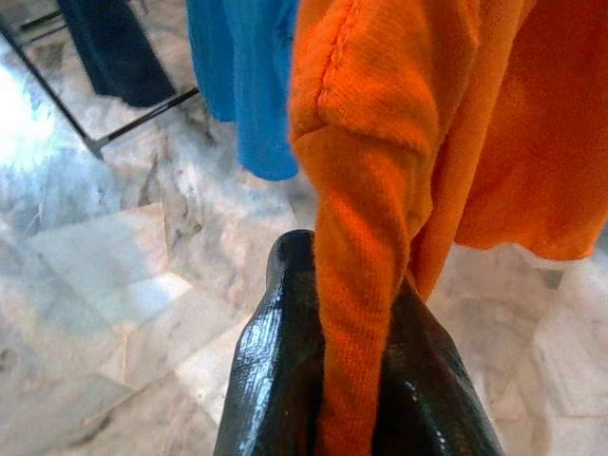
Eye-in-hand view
Prompt: Looking at this photo, what's the depth of point [368, 140]? (in mm)
Response: Looking through the camera, point [368, 140] is about 54 millimetres away.

Prompt: Can you tell if point [462, 66] is closer to the camera than point [58, 184]?
Response: Yes

Prompt: Which is the more faraway one, point [69, 286] or point [553, 367]?
Response: Checking point [69, 286] against point [553, 367], the farther from the camera turns out to be point [69, 286].

Prompt: Find the distance between point [58, 176] and the camera. (in mm)
Response: The depth of point [58, 176] is 1022 millimetres.

Prompt: What's the camera depth reading for point [146, 284]? (in mm)
Response: The camera's distance to point [146, 284] comes out to 832 millimetres.

Prompt: Tell me the distance between point [58, 176] and point [553, 367]. (in mm)
Response: Measured in 3D, the distance from point [58, 176] to point [553, 367] is 1246 millimetres.

